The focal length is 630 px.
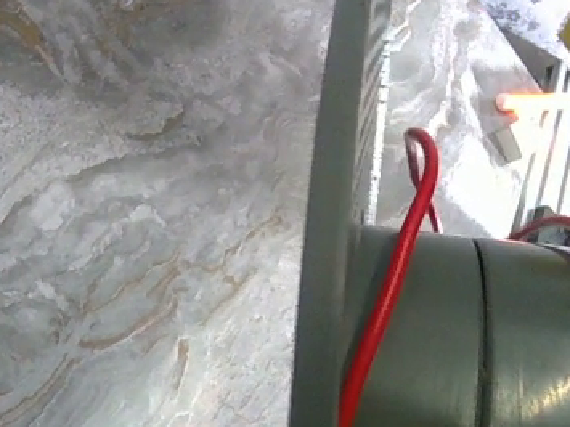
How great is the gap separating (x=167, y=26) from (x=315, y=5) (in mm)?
129

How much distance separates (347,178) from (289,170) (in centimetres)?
31.2

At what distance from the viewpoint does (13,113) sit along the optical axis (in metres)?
0.277

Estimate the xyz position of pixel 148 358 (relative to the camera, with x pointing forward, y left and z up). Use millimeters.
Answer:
(285, 62, -66)

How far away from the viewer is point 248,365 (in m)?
0.319

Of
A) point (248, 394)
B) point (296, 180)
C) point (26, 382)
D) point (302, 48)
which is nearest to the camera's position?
point (26, 382)

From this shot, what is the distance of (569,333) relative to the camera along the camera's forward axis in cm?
11.1

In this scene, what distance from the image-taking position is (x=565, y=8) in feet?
2.155

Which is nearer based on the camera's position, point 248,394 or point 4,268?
point 4,268

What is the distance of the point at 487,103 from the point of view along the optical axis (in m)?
0.559

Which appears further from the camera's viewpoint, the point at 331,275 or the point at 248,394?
the point at 248,394

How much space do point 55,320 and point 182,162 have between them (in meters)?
0.105

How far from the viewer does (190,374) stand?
0.974ft

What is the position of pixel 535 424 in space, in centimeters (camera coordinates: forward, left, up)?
(10.4, -4.2, -3.6)

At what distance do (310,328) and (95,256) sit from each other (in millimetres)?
240

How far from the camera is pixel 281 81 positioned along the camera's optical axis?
0.394m

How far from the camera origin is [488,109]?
1.825 ft

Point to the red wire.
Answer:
[379,318]
